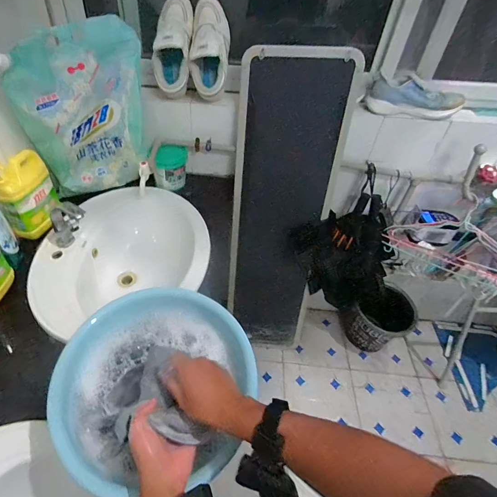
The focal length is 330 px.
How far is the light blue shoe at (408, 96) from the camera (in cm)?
99.8
